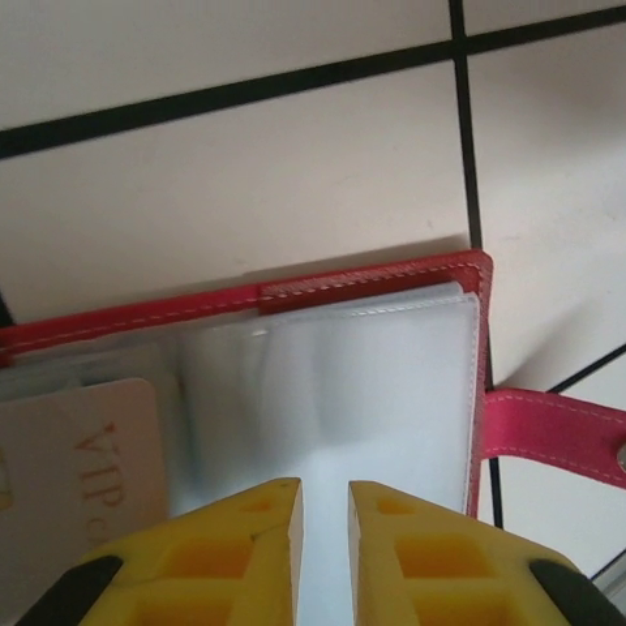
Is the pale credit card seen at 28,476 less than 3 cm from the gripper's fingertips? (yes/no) no
